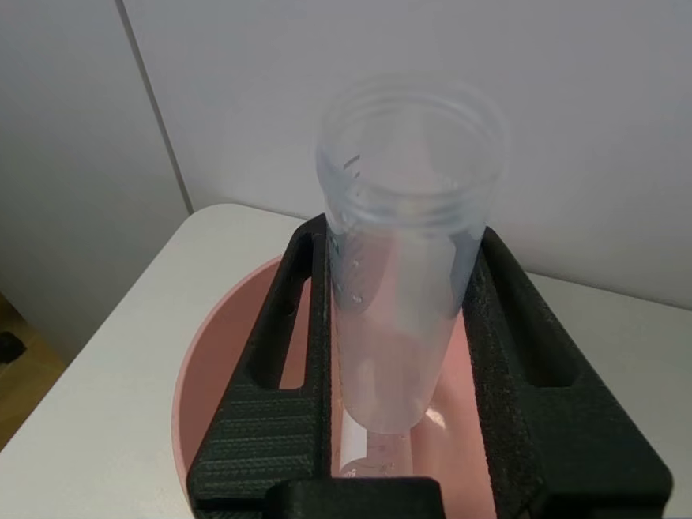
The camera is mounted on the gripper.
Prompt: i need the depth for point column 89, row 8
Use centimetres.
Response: About 27.9 centimetres

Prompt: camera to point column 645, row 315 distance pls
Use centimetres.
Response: About 29.4 centimetres

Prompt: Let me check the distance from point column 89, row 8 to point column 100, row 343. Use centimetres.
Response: About 19.0 centimetres

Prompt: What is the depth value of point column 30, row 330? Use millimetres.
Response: About 1198 millimetres

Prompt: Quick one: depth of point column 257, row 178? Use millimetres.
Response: About 338 millimetres

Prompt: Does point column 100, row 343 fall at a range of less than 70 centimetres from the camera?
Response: Yes

